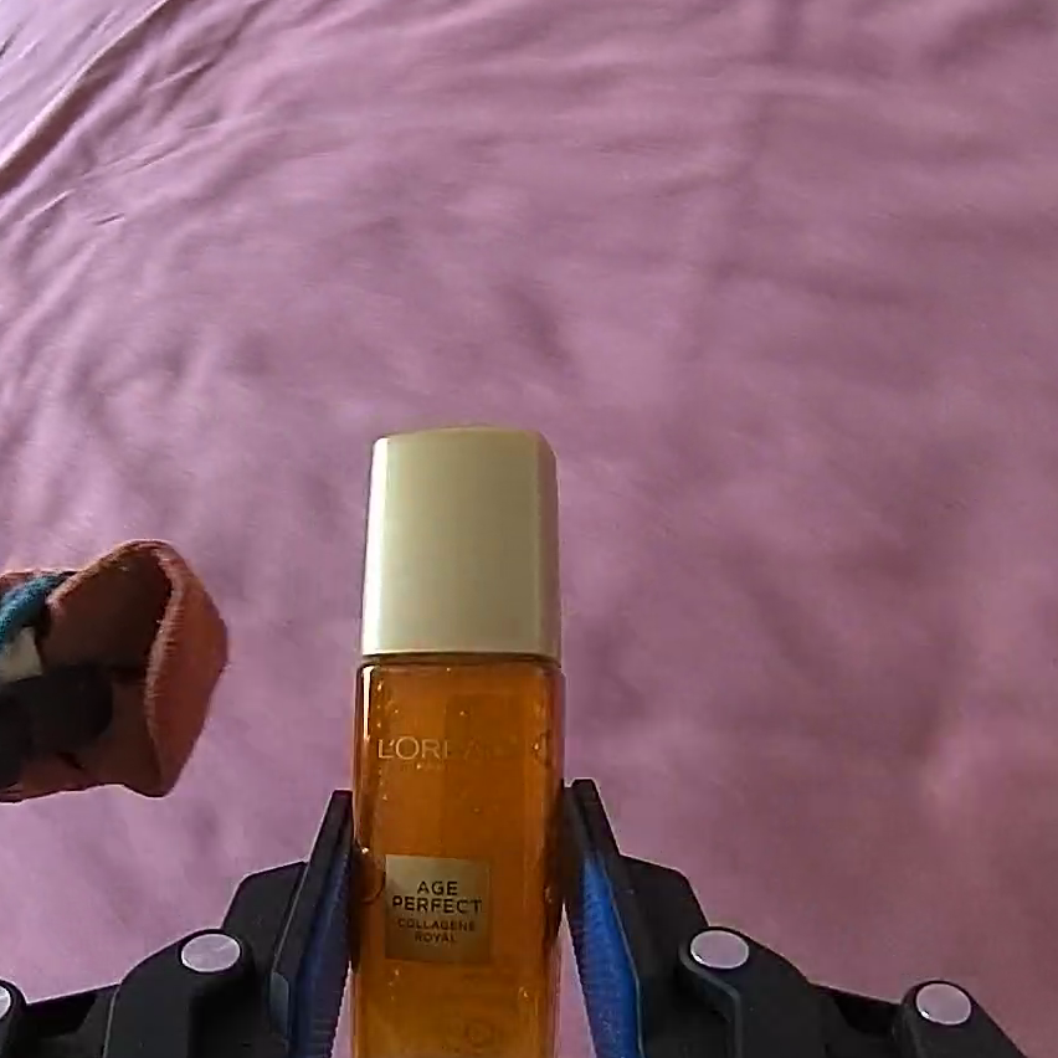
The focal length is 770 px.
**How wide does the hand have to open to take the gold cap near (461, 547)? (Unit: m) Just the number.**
0.028

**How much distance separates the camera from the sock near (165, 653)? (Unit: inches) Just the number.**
5.0

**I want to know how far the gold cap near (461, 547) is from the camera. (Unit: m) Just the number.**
0.109

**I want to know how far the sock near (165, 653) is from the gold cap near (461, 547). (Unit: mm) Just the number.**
57

